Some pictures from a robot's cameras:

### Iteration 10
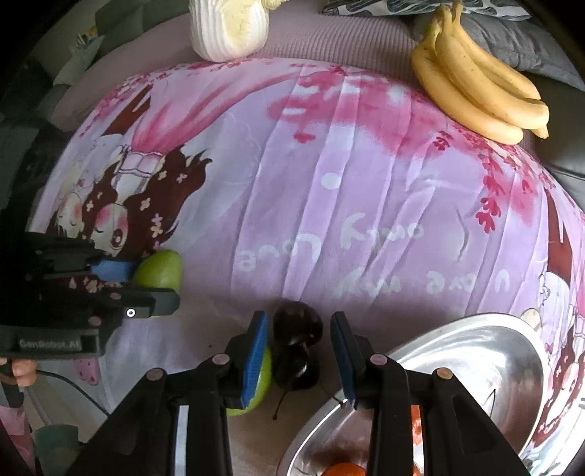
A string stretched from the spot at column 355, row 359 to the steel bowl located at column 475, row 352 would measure 12.2 cm.
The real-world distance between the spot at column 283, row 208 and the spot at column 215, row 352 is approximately 11.1 cm.

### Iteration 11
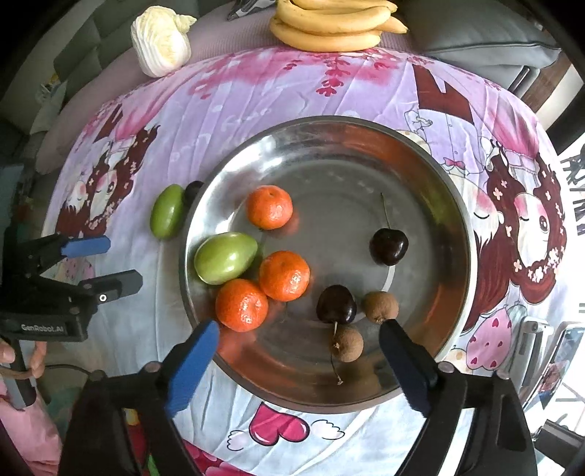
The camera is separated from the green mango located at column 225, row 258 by 16.0 cm.
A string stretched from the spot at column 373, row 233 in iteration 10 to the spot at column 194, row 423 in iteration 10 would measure 14.1 cm.
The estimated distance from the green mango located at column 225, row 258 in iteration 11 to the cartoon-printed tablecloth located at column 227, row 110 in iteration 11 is 19.4 cm.
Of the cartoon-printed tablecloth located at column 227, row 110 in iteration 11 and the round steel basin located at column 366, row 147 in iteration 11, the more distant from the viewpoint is the cartoon-printed tablecloth.
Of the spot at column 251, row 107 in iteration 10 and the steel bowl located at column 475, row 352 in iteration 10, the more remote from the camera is the spot at column 251, row 107 in iteration 10.
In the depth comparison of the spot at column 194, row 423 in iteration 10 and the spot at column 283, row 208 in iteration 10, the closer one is the spot at column 194, row 423 in iteration 10.
